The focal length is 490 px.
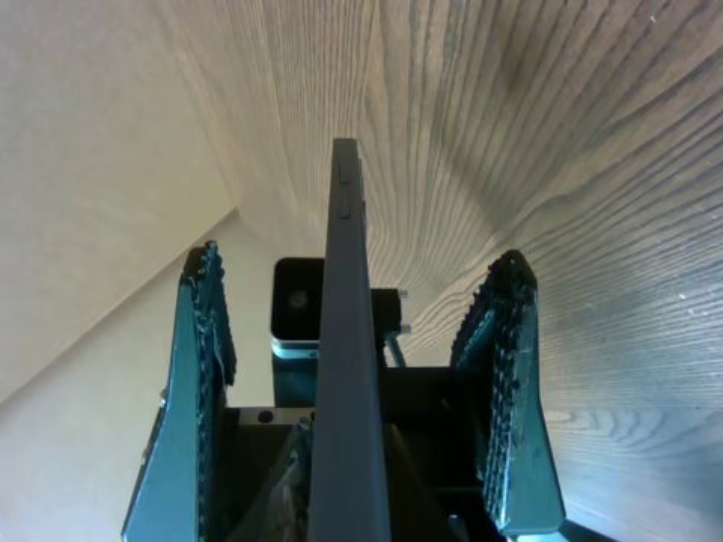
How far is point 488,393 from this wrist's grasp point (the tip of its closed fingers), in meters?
0.070

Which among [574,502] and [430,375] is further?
[574,502]

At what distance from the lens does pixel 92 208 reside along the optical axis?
23.75 inches

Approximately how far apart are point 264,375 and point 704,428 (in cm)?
71.5

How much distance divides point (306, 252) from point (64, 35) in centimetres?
41.2

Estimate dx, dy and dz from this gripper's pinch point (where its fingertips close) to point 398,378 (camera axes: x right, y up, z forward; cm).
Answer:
(1.4, -0.6, 9.1)

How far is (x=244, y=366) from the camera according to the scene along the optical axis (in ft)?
2.942

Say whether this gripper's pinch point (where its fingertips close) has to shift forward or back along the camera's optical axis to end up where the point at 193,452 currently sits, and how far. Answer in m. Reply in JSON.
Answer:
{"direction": "forward", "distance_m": 0.028}

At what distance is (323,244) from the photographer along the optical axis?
652 mm

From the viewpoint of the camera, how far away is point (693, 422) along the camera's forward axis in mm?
314

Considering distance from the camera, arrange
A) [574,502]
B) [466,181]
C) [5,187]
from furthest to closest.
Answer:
[574,502], [5,187], [466,181]

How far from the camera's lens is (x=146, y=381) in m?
0.878

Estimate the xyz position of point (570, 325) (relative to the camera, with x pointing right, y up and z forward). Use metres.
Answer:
(0.144, -0.038, 0.337)

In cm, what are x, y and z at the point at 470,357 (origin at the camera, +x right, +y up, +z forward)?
(3.7, -2.9, 16.5)

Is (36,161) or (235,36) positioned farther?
(36,161)

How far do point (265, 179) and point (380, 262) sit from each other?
192 millimetres

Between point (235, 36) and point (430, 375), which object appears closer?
point (430, 375)

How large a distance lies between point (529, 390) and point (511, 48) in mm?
147

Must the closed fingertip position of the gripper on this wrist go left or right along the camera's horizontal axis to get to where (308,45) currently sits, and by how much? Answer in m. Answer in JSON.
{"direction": "left", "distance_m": 0.034}

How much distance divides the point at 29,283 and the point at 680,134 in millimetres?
698

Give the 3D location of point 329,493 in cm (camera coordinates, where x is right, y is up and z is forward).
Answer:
(-0.4, -2.9, 6.3)

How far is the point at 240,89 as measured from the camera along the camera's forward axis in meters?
0.451

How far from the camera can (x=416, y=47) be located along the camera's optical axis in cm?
24.2

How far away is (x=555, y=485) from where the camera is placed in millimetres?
136

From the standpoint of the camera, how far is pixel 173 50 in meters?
0.502

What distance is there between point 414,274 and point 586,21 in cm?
32.4

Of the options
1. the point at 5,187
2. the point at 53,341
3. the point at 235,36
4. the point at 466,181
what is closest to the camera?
the point at 466,181
